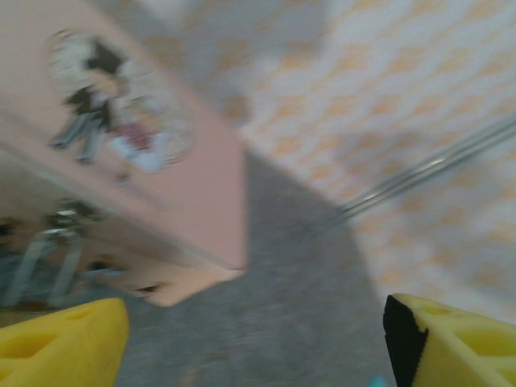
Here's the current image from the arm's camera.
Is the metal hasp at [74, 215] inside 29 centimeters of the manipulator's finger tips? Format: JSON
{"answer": true}
